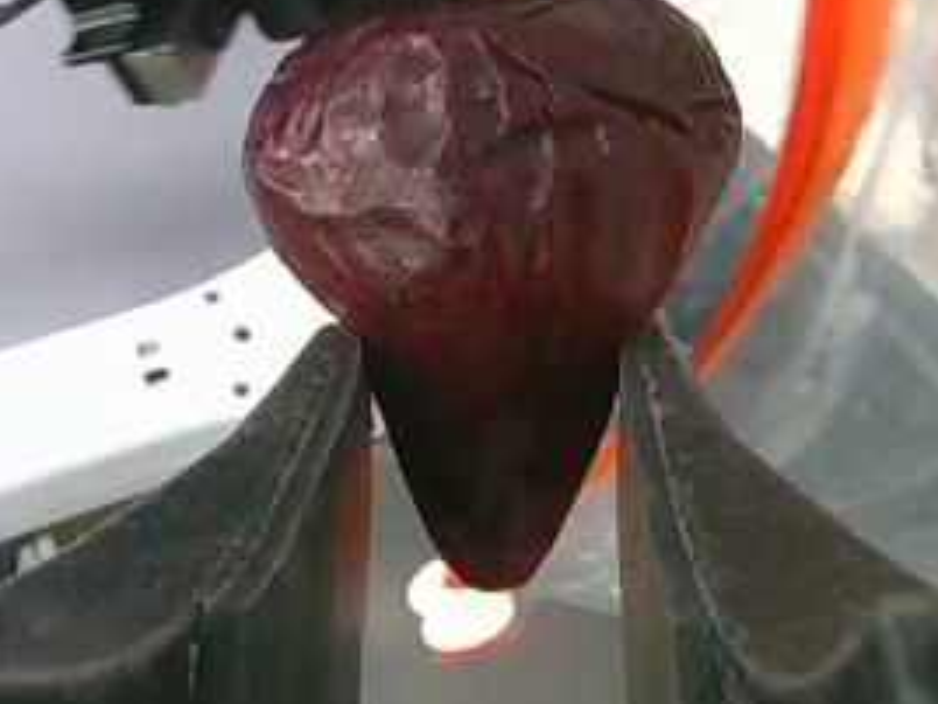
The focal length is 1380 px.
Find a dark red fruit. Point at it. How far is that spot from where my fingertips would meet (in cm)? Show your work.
Where the fingertips would meet: at (506, 358), depth ≈ 14.9 cm
Dark red fruit: at (491, 173), depth ≈ 12.9 cm
Ahead = object depth − fingertip depth = 12.9 − 14.9 = -2.0 cm
Right of the fingertips ≈ -0.1 cm
Down from the fingertips ≈ -2.0 cm
Total distance = √(ahead² + right² + down²) = √((-2.0)² + (-0.1)² + (-2.0)²) = 2.8 cm
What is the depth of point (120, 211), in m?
0.753
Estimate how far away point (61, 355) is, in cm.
44.1
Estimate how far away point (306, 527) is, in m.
0.095
